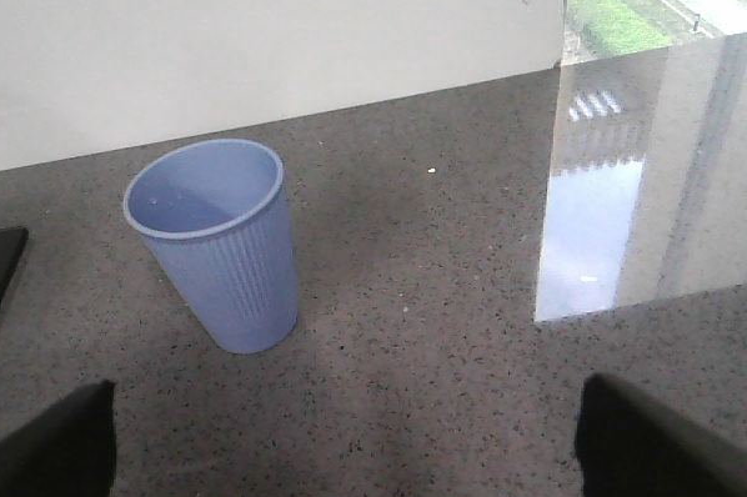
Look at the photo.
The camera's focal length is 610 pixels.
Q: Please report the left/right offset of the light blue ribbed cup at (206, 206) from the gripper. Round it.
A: left: 8 cm
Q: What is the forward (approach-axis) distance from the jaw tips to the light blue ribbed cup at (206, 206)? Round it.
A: 24 cm
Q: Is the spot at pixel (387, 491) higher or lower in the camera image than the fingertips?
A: lower
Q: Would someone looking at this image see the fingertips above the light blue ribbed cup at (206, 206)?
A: no
